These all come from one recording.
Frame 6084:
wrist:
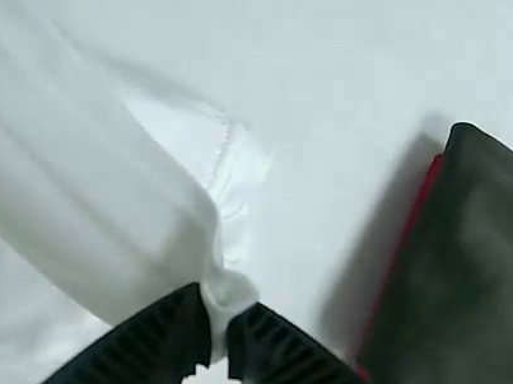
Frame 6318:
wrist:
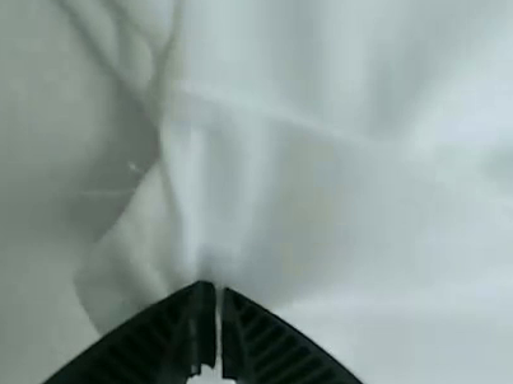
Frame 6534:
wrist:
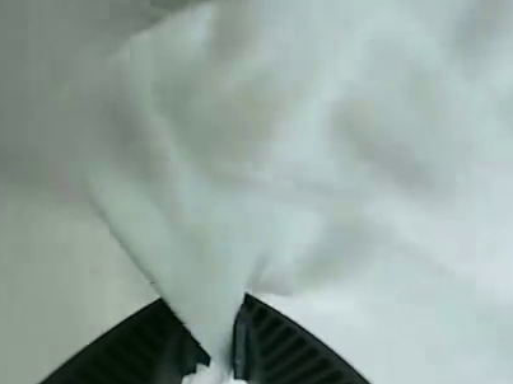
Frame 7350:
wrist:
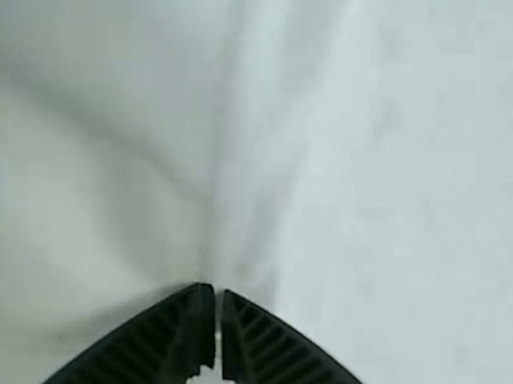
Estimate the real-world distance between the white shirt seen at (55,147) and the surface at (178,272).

Approx. 4.1 centimeters.

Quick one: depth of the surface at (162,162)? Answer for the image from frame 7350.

Approx. 13.1 centimeters.

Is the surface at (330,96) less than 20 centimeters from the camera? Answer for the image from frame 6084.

No.

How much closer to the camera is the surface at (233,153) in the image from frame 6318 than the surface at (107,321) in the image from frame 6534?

3.3 centimeters.

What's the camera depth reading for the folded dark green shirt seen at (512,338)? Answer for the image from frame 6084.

Approx. 25.2 centimeters.

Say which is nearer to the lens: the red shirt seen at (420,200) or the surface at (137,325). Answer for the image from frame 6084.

The surface at (137,325).

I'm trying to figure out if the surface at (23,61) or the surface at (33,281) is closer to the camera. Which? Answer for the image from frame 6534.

The surface at (23,61).

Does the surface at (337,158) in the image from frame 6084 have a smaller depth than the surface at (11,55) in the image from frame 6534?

No.

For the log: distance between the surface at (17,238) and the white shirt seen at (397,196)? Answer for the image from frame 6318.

Approx. 8.1 centimeters.

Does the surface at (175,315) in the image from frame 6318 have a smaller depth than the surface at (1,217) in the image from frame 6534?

Yes.

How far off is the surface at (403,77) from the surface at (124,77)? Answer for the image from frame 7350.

Approx. 6.1 centimeters.

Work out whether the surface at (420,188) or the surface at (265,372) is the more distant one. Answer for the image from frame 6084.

The surface at (420,188).

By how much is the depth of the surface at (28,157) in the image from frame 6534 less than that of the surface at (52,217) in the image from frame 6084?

3.6 centimeters.

